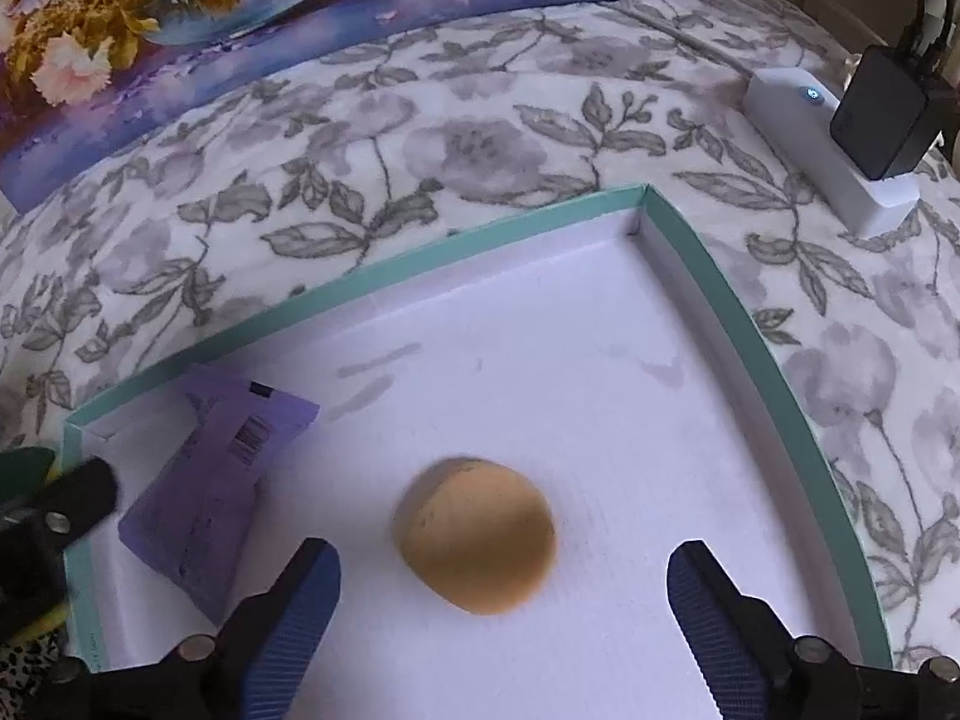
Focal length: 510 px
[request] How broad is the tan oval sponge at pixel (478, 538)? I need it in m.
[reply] 0.048 m.
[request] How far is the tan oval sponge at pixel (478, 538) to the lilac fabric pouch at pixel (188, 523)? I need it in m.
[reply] 0.110 m.
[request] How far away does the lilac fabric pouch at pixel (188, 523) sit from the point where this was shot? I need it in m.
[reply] 0.162 m.
